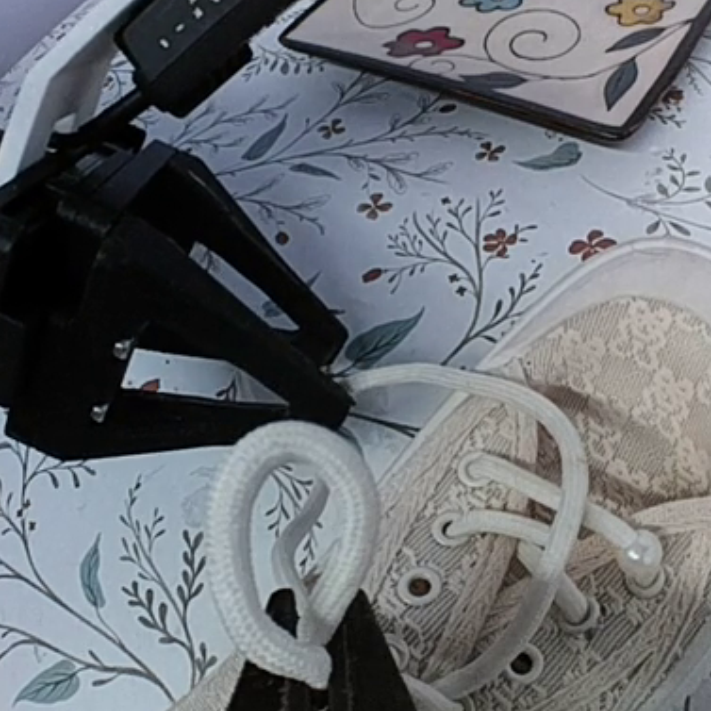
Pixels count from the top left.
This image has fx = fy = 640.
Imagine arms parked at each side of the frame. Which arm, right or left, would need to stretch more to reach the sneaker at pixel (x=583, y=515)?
Left
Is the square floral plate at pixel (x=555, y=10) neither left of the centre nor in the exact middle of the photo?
Yes
